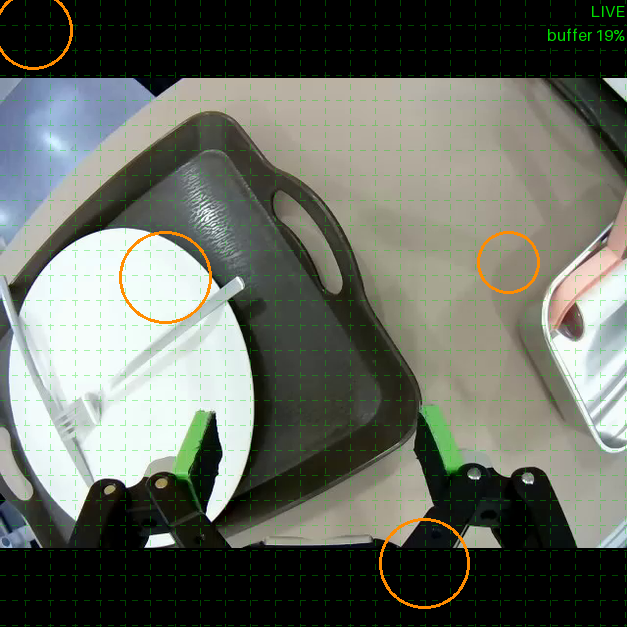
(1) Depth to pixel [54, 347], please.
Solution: roughly 25.6 centimeters
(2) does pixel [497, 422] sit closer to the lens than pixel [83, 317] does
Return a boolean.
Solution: true
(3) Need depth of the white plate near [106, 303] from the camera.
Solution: roughly 25.1 centimeters
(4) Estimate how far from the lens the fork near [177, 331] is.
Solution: roughly 23.6 centimeters
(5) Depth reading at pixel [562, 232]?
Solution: roughly 22.7 centimeters
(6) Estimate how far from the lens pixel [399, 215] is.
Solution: roughly 24.5 centimeters
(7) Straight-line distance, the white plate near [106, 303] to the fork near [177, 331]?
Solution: roughly 7.5 centimeters
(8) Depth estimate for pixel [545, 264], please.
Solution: roughly 22.7 centimeters
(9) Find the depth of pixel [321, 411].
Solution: roughly 23.2 centimeters
